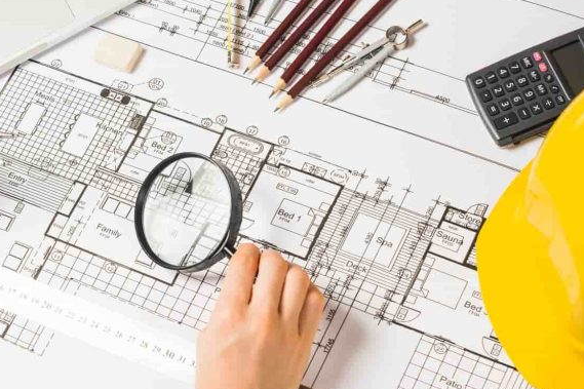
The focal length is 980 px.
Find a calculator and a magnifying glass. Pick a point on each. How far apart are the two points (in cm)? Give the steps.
Calculator: at (539, 83), depth ≈ 73.1 cm
Magnifying glass: at (189, 212), depth ≈ 73.7 cm
Gap across the image ≈ 27.8 cm
Depth gap = 73.7 − 73.1 = 0.6 cm
Distance = √(gap across the image² + depth gap²) = √(27.8² + 0.6²) = 27.8 cm
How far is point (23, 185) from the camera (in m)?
0.783
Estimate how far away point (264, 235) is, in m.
0.742
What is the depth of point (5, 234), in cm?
77.5
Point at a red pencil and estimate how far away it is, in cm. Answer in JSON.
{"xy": [347, 3], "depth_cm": 77.3}
